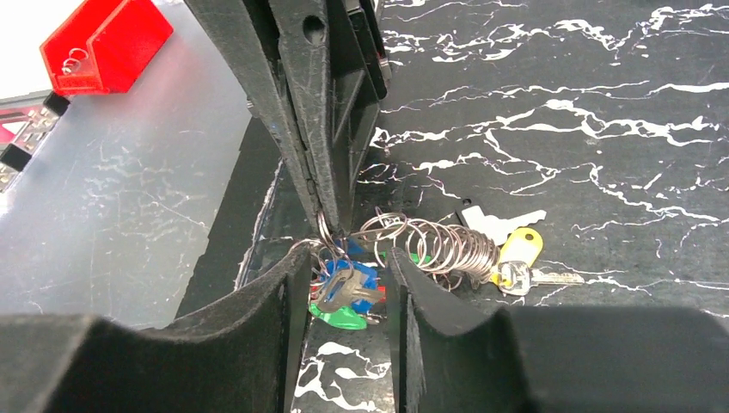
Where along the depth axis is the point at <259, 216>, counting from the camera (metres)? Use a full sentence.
The range from the camera to the point at <259, 216> is 0.349 m.

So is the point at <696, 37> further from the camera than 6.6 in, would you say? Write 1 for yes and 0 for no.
1

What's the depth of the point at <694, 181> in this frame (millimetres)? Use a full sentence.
The estimated depth of the point at <694, 181> from the camera is 253 mm.

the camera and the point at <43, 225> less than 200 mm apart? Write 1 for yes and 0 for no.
0

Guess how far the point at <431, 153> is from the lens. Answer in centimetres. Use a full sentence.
Seen from the camera, the point at <431, 153> lies at a depth of 33.1 cm.

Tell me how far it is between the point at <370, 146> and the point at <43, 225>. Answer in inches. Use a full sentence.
From the point at <370, 146> to the point at <43, 225> it is 16.4 in.

